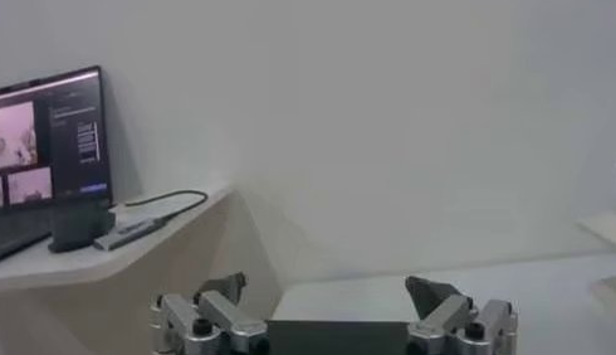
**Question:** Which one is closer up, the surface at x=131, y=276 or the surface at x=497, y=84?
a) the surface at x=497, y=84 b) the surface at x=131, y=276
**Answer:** a

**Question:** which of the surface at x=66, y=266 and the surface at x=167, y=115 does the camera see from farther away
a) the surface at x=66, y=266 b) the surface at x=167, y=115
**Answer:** b

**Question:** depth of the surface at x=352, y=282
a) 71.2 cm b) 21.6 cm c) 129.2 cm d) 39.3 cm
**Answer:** a

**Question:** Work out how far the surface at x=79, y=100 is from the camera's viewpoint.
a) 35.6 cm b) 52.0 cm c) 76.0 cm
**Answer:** c

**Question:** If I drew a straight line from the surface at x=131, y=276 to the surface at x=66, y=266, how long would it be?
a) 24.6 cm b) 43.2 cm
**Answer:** b

